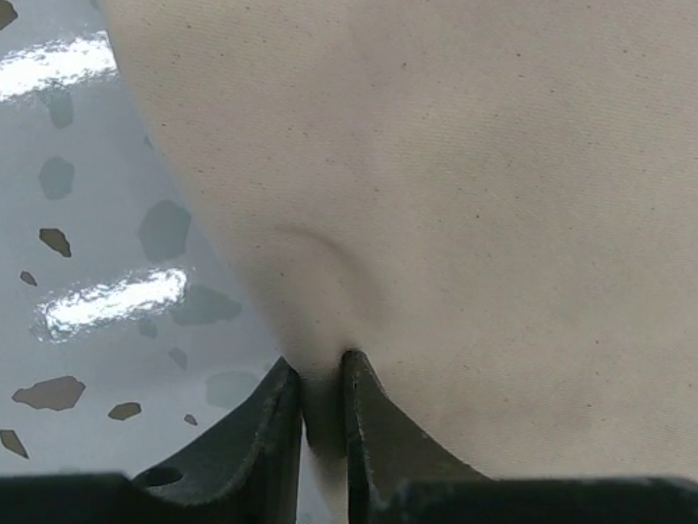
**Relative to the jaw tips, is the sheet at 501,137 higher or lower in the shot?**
higher

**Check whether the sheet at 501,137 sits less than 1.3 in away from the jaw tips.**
no

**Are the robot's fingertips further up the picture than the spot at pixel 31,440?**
yes

